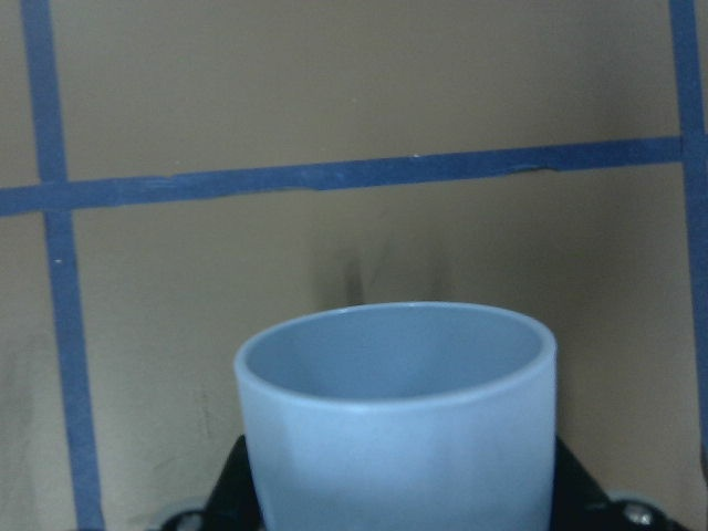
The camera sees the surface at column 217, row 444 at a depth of 7.3 inches.
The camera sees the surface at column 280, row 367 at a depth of 6.2 inches.
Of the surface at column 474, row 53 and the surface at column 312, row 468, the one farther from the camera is the surface at column 474, row 53.
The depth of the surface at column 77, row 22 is 7.0 inches.
